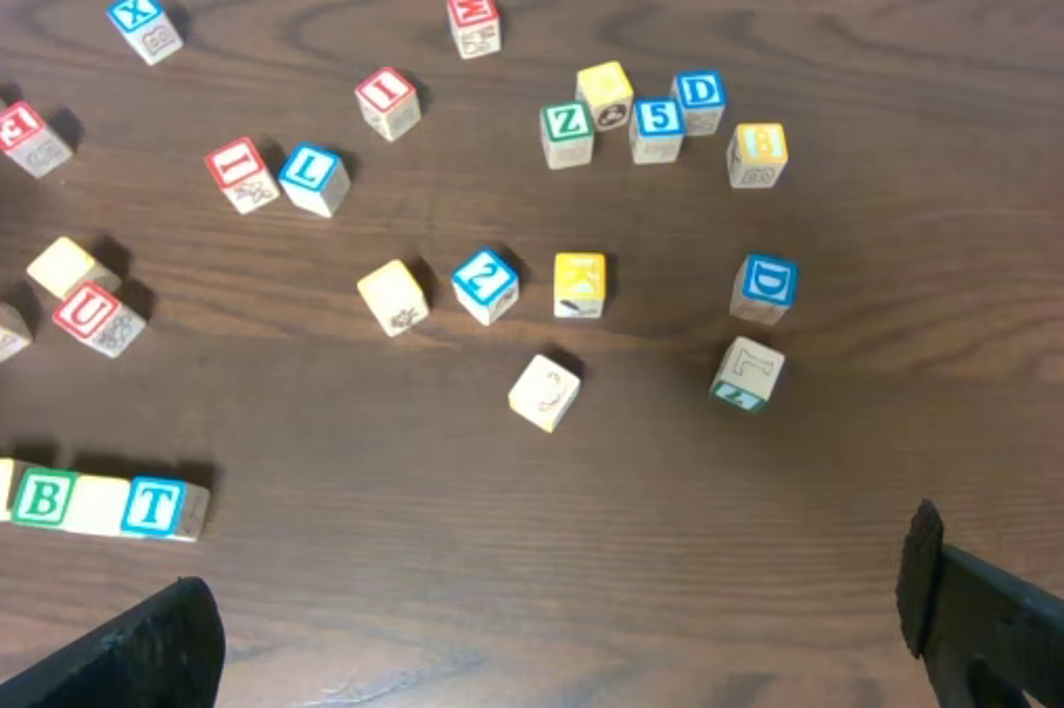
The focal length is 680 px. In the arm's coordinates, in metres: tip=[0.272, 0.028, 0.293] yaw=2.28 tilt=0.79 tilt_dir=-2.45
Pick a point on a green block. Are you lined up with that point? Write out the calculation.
Green block: at (40, 508)
Going straight down, the gripper lands at: (540, 625)
Error right in the image ≈ -0.271 m
Error up in the image ≈ 0.057 m
Image right, in the arm's axes = (cos(yaw), sin(yaw)) = (cos(2.28), sin(2.28)) = (-0.651, 0.759)
Image up, in the arm's axes = (-sin(yaw), cos(yaw)) = (-0.759, -0.651)
Move = error right × image right + error up × image up = -0.271 × (-0.651, 0.759) + 0.057 × (-0.759, -0.651) = (0.133, -0.243) m
Target = tip + move = (0.272, 0.028) + (0.133, -0.243) = (0.405, -0.215) m
Length of the move = √(0.133² + (-0.243)²) = 0.277 m
Lined up (within 0.02 m)? 0.277 ≥ 0.02, so no
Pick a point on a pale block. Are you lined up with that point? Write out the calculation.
Pale block: at (542, 395)
Going straight down, the gripper lands at: (540, 625)
Error right in the image ≈ 0.001 m
Error up in the image ≈ 0.123 m
Image right, in the arm's axes = (cos(yaw), sin(yaw)) = (cos(2.28), sin(2.28)) = (-0.651, 0.759)
Image up, in the arm's axes = (-sin(yaw), cos(yaw)) = (-0.759, -0.651)
Move = error right × image right + error up × image up = 0.001 × (-0.651, 0.759) + 0.123 × (-0.759, -0.651) = (-0.094, -0.079) m
Target = tip + move = (0.272, 0.028) + (-0.094, -0.079) = (0.178, -0.051) m
Length of the move = √((-0.094)² + (-0.079)²) = 0.123 m
Lined up (within 0.02 m)? 0.123 ≥ 0.02, so no
